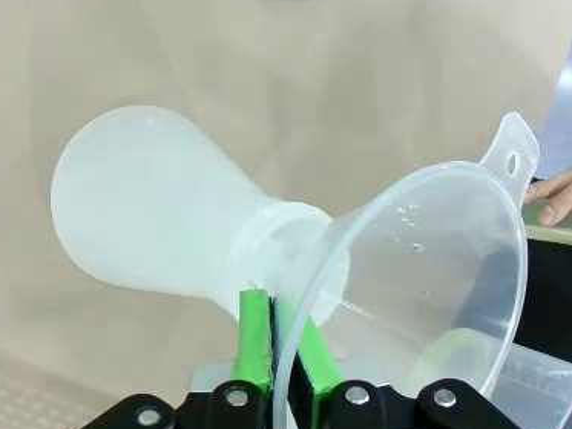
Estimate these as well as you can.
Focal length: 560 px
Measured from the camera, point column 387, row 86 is 41.5 centimeters away.
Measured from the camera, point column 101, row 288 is 31.8 centimeters away.
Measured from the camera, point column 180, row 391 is 36.1 centimeters away.
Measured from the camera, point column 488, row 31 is 47.5 centimeters away.
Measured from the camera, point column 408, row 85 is 42.8 centimeters away.
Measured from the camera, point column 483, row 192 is 16.1 centimeters away.
